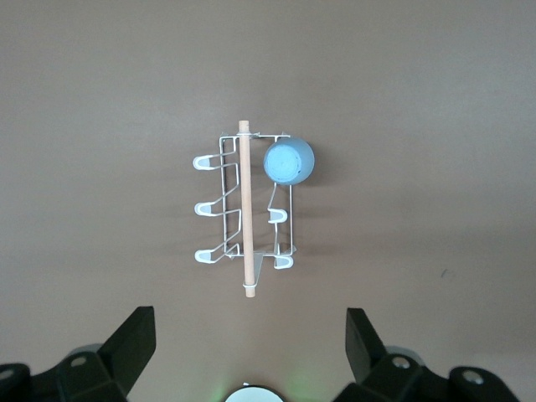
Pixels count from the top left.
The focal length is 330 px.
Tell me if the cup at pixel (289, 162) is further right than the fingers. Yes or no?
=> yes
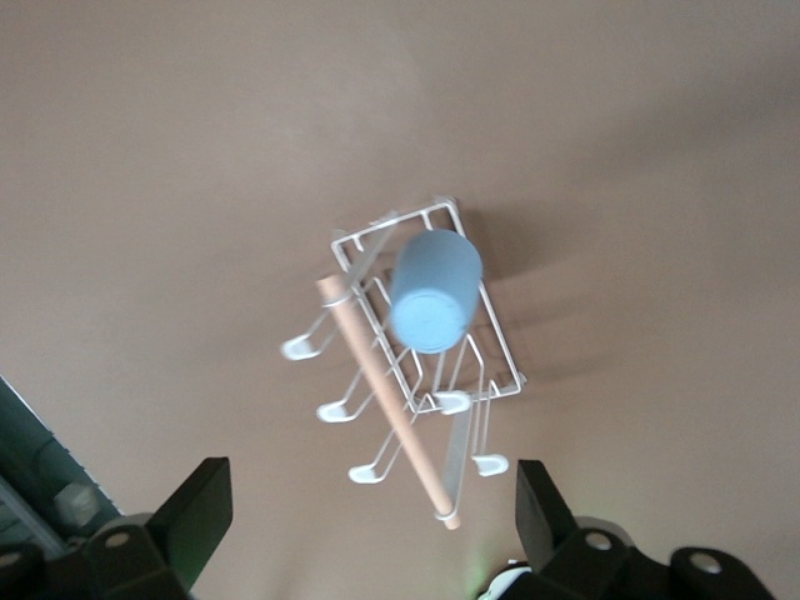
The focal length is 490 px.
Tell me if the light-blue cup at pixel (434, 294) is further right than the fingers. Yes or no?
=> yes
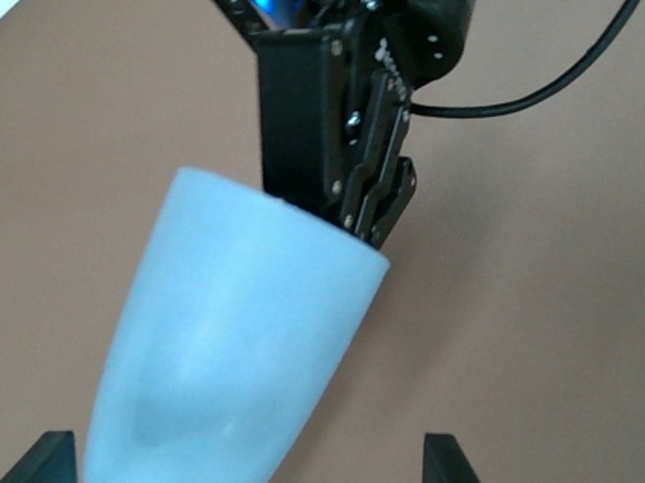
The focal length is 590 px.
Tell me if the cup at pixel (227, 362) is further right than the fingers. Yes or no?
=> no
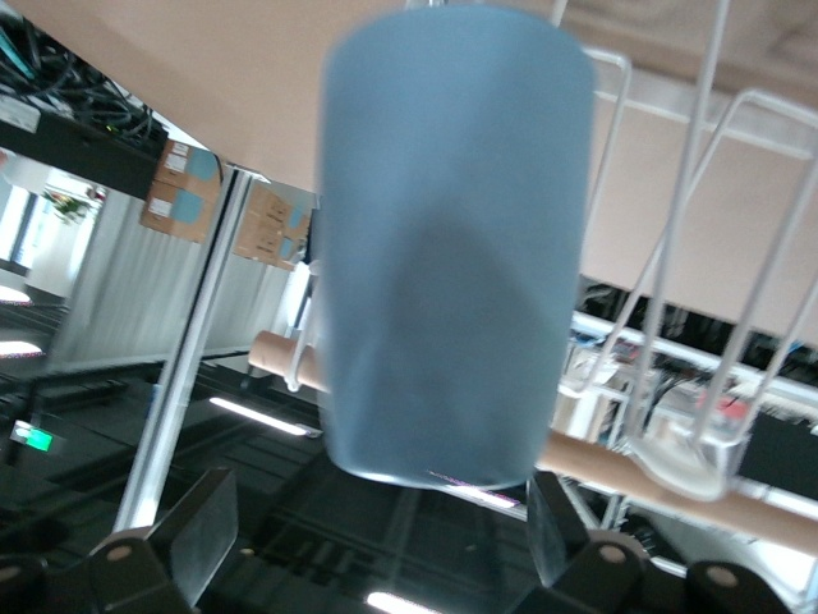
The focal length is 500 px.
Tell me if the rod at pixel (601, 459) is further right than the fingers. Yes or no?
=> yes
